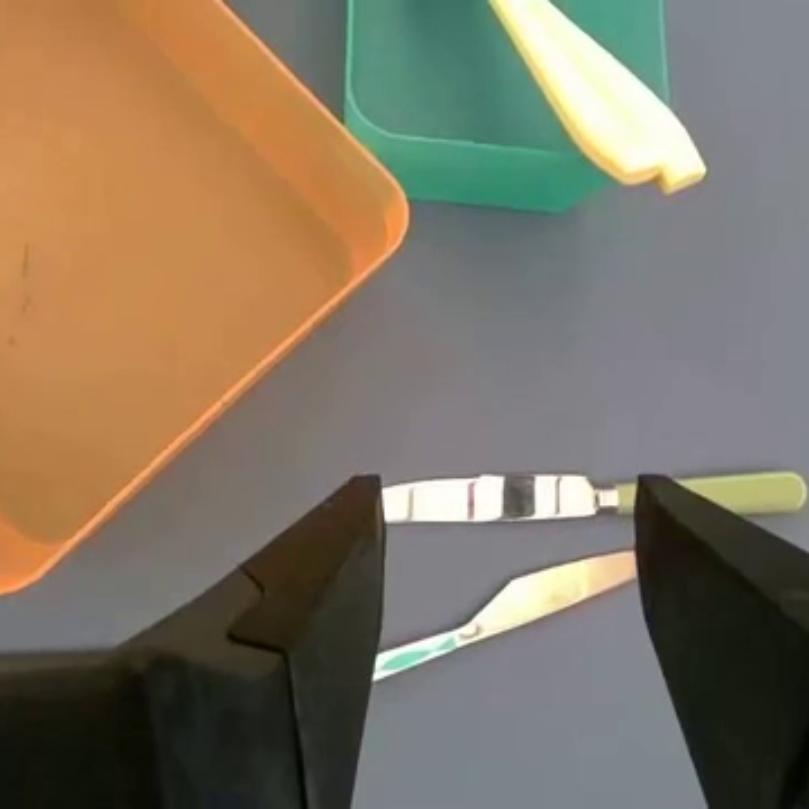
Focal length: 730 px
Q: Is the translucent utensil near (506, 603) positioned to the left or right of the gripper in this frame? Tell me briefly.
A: Easy: right.
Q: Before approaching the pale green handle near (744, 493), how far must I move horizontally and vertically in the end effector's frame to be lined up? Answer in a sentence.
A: The in-plane displacement from the gripper axis to the pale green handle near (744, 493) amounts to 13.5 cm to the right and 10.5 cm down.
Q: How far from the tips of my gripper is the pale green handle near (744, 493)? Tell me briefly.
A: 26.9 cm, roughly.
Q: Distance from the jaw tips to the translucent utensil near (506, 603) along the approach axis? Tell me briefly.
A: 16.4 cm ahead.
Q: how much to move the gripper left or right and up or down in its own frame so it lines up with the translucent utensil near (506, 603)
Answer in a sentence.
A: Move 2.0 cm to the right and 13.4 cm down.
